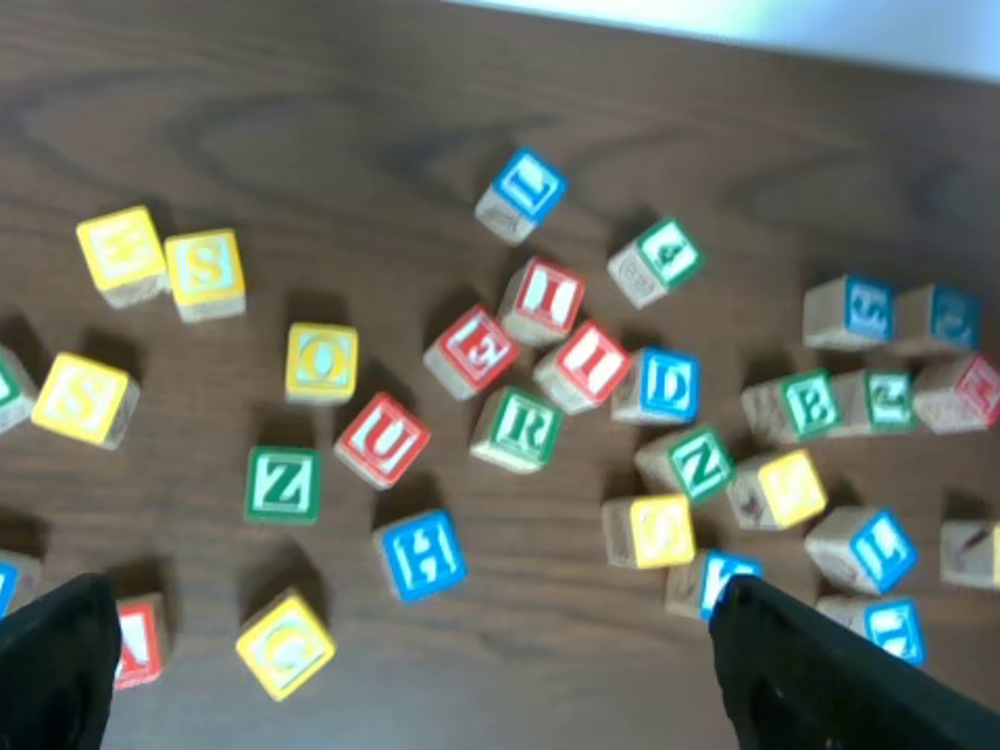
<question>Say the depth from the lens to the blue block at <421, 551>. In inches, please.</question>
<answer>11.4</answer>
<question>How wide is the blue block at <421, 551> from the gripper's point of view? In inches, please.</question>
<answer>1.2</answer>
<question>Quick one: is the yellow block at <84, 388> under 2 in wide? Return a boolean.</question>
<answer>true</answer>
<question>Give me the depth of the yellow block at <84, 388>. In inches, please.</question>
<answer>10.8</answer>
